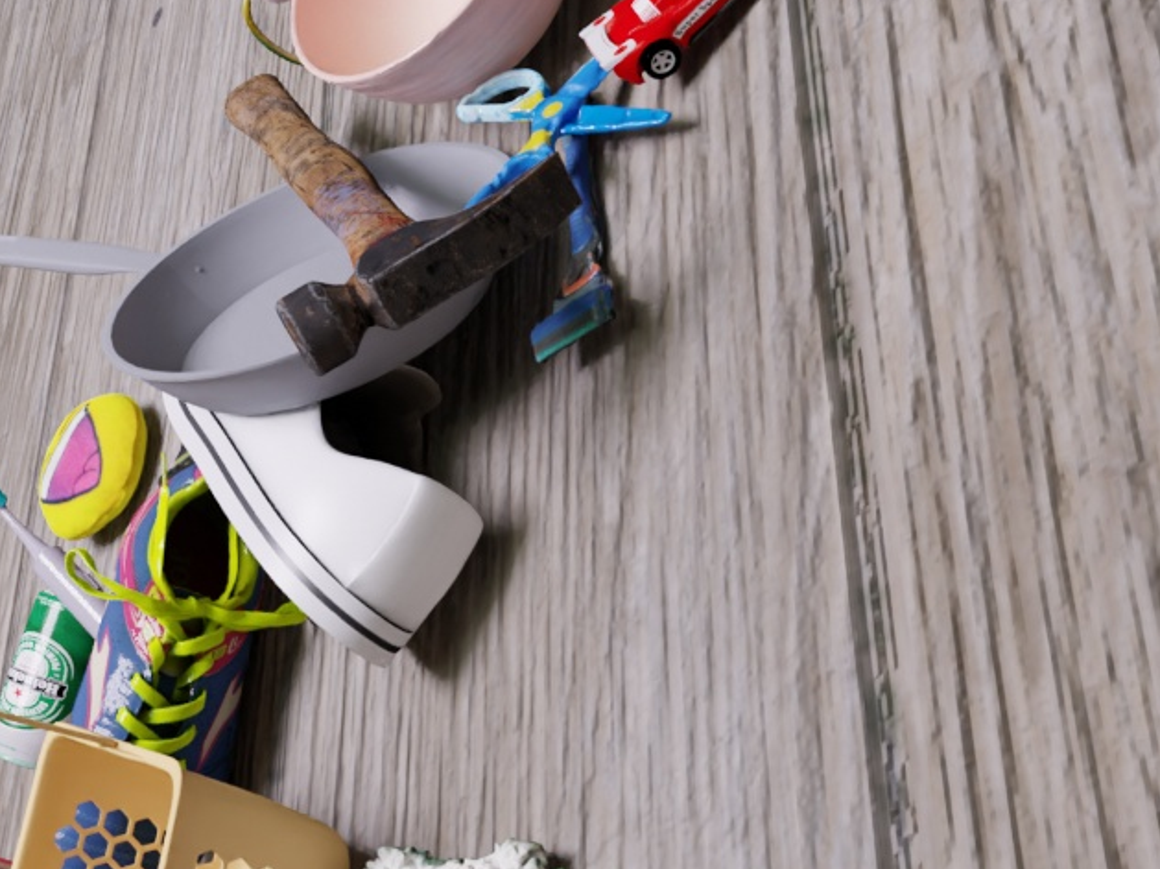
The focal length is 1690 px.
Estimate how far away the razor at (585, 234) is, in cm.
70.9
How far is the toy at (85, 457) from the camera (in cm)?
102.6
